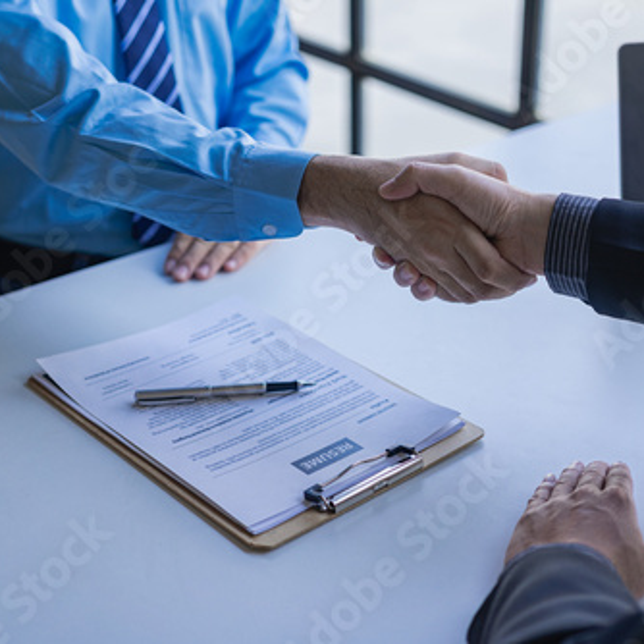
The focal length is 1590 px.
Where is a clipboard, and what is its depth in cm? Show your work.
Pixel: (286, 527)
Edge pixels: (27, 384), (479, 438)
Apparent size = sqrt((479 - 27)^2 + (438 - 384)^2) = 455 px
True size: about 35.0 cm
Distance = focal length * true size / apparent size = 1590 * 35.0 / 455 = 122.3 cm
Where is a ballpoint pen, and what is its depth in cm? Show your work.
Pixel: (216, 392)
Edge pixels: (135, 398), (313, 384)
Apparent size = sqrt((313 - 135)^2 + (398 - 384)^2) = 179 px
True size: about 15.2 cm
Distance = focal length * true size / apparent size = 1590 * 15.2 / 179 = 135.0 cm
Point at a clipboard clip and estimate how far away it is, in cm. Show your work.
Pixel: (369, 483)
Edge pixels: (311, 504), (419, 456)
Apparent size = sqrt((419 - 311)^2 + (504 - 456)^2) = 118 px
True size: about 9.3 cm
Distance = focal length * true size / apparent size = 1590 * 9.3 / 118 = 125.3 cm
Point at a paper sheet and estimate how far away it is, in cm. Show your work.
Pixel: (243, 429)
Edge pixels: (39, 363), (448, 432)
Apparent size = sqrt((448 - 39)^2 + (432 - 363)^2) = 415 px
True size: about 34.9 cm
Distance = focal length * true size / apparent size = 1590 * 34.9 / 415 = 133.7 cm
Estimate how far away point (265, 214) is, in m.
1.50
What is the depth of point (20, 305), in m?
1.53
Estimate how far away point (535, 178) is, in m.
1.74
